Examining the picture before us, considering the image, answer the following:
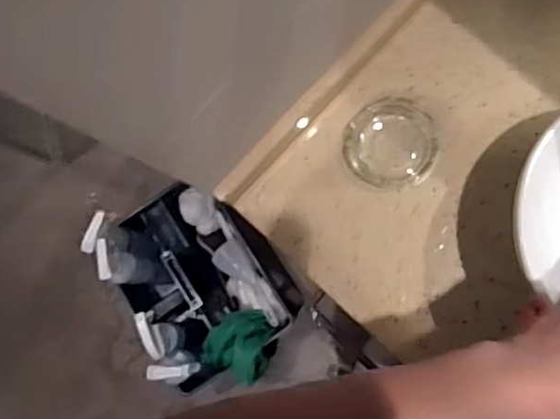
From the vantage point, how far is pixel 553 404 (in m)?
0.32

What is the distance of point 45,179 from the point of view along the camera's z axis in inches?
59.50

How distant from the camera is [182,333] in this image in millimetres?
1250

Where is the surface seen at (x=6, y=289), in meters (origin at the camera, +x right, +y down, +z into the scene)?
(-0.624, 0.182, 1.556)

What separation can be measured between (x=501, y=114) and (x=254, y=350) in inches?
30.63

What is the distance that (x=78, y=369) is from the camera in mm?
1483

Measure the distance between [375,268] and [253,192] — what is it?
17.0 centimetres

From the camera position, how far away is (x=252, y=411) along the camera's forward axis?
353 millimetres

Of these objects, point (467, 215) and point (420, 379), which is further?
point (467, 215)

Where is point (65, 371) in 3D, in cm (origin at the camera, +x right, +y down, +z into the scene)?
(-47.0, 36.5, 149.0)

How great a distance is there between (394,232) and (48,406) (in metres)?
1.10

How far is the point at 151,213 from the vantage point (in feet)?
4.57

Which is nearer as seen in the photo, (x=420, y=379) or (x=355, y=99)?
(x=420, y=379)

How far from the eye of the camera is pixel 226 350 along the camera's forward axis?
4.145 ft

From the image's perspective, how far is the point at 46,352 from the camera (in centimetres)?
150.8

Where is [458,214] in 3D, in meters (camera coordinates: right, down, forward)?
(0.206, 0.006, 0.658)

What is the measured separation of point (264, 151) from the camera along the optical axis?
0.69 meters

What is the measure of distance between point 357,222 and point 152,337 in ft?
2.09

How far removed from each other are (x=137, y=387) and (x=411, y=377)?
1.21m

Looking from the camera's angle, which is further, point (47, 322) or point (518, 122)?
point (47, 322)

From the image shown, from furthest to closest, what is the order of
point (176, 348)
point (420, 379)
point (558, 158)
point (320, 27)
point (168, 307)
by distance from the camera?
point (168, 307)
point (176, 348)
point (320, 27)
point (558, 158)
point (420, 379)

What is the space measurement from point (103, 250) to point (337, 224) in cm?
67.8

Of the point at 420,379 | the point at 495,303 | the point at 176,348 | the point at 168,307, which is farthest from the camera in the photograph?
the point at 168,307
